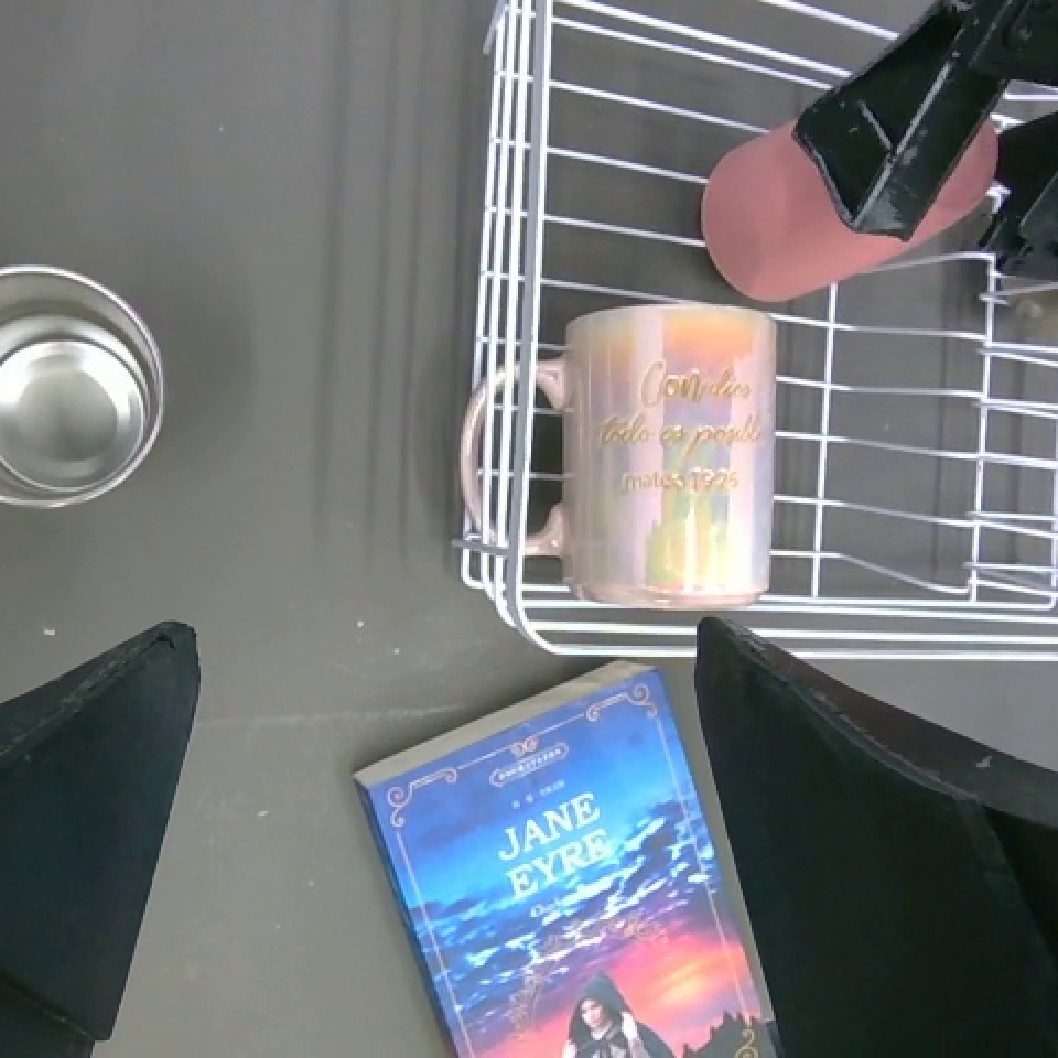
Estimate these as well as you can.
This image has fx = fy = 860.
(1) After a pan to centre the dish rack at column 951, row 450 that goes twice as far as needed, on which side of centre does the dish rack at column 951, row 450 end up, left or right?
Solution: left
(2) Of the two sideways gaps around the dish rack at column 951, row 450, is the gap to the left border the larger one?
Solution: yes
